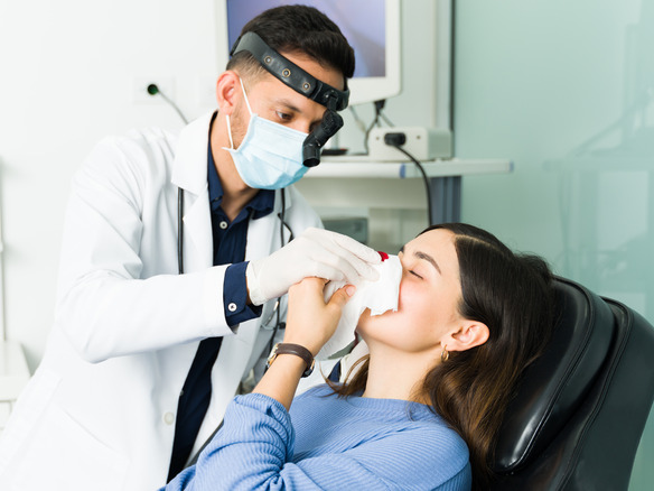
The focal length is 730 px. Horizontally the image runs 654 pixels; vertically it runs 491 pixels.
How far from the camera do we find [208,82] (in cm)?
262

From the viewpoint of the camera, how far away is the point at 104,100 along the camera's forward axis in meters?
2.54

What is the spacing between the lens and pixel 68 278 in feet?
3.96

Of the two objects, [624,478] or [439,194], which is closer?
[624,478]

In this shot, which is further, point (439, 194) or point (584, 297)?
point (439, 194)

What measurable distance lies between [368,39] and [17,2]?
120 cm

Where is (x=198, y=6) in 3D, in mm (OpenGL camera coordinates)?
(-459, 856, -2607)

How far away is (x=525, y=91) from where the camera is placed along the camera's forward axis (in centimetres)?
229

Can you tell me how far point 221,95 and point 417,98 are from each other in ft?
5.21

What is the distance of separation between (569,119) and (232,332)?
1.28 m

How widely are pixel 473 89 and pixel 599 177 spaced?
98 cm

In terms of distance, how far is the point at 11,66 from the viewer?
242 centimetres

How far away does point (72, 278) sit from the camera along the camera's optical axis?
1197mm

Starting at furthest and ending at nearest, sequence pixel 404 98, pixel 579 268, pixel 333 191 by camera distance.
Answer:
1. pixel 404 98
2. pixel 333 191
3. pixel 579 268

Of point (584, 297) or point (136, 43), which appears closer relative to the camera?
point (584, 297)

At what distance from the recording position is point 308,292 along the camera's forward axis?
1.07m

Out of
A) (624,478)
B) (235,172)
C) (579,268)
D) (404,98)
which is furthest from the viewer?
(404,98)

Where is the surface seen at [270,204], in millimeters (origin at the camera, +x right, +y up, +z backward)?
(-116, 84, -1497)

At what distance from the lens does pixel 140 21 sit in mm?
2549

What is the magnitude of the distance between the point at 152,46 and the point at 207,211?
1.39 m

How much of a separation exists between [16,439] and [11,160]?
1.38 meters

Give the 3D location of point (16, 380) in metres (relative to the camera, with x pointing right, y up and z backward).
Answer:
(-0.88, -0.38, -2.03)

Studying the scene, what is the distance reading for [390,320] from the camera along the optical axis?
1.13 m
